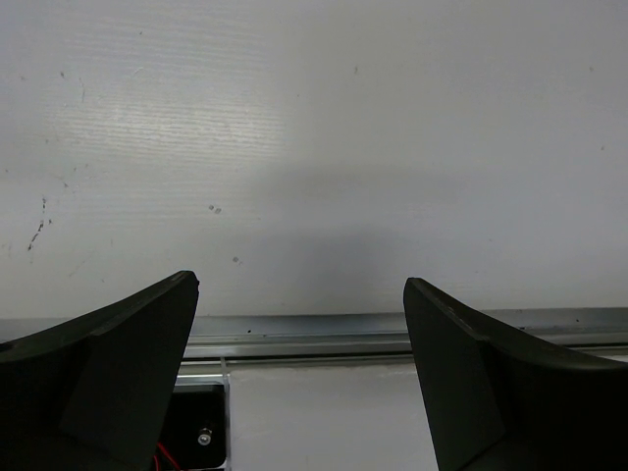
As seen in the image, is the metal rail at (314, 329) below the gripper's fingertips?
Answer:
Yes.
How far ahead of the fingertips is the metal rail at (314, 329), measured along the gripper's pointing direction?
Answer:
Around 6 cm.
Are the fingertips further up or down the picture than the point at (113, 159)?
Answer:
Down.
